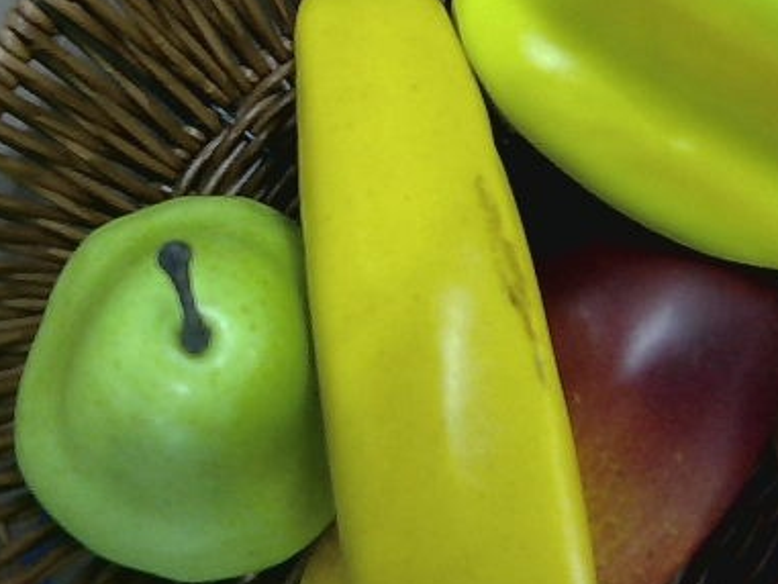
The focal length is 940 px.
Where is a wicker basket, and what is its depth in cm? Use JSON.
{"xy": [131, 84], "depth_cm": 21.8}
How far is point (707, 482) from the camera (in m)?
0.18
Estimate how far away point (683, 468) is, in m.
0.17
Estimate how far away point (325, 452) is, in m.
0.17
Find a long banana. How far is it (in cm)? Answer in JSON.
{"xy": [458, 497], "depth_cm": 14.0}
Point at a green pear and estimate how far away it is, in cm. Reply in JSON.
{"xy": [168, 405], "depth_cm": 15.6}
